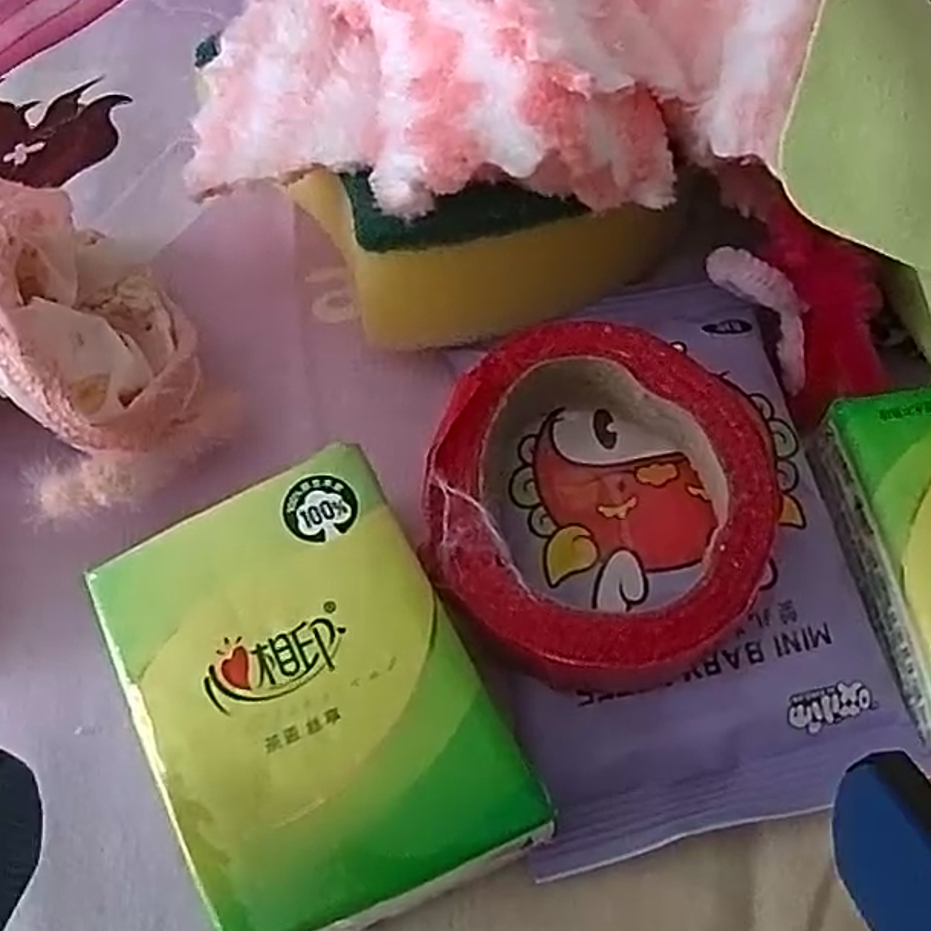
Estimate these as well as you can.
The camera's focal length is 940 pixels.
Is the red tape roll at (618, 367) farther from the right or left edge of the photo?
Left.
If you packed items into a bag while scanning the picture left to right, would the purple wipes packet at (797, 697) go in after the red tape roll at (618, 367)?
Yes.
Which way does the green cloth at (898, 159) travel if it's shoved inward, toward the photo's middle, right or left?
Left.
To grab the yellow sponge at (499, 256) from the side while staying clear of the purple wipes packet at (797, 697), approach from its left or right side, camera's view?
Left.
